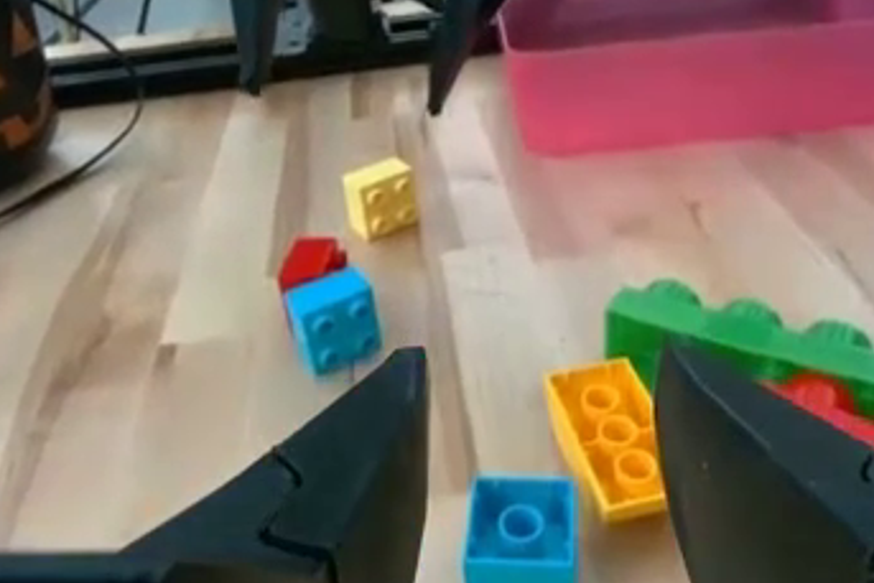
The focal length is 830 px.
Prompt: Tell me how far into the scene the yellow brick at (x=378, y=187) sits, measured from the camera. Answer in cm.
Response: 42.0 centimeters

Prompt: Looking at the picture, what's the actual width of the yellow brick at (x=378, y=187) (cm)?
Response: 3.5 centimeters

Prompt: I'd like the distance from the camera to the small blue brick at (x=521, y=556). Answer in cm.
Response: 23.3 centimeters

